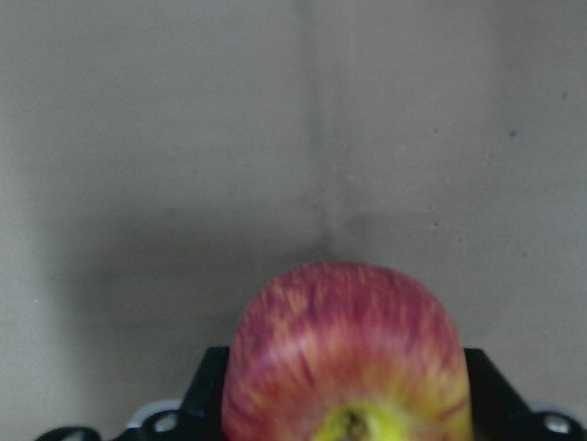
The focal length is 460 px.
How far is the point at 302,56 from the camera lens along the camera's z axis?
0.142 m

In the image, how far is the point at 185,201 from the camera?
152mm

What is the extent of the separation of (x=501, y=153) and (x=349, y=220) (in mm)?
52

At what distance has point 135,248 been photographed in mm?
157

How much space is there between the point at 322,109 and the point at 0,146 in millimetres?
106

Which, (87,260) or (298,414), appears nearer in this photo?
(298,414)

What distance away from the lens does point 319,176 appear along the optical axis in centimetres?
14.9

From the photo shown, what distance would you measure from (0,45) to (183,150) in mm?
66

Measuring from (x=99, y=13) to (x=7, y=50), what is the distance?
1.27 inches

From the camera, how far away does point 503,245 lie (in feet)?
0.493

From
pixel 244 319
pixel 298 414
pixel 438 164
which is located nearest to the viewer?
pixel 298 414

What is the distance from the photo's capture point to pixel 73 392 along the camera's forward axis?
0.169 meters

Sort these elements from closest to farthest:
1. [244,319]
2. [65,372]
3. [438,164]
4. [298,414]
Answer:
1. [298,414]
2. [244,319]
3. [438,164]
4. [65,372]

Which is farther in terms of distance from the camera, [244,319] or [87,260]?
[87,260]

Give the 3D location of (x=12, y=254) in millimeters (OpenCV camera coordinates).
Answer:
(-96, 12, 159)

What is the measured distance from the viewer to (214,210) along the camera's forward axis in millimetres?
153

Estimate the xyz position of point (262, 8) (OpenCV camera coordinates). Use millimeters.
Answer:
(-9, -64, 139)

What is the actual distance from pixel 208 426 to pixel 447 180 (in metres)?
0.101

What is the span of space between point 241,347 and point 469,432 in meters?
0.059

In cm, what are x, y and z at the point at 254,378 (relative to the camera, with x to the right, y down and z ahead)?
(-0.9, 3.7, 10.9)

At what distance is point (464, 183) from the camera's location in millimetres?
147

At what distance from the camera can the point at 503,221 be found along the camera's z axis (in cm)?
14.9

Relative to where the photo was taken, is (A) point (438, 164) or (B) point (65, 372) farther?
(B) point (65, 372)
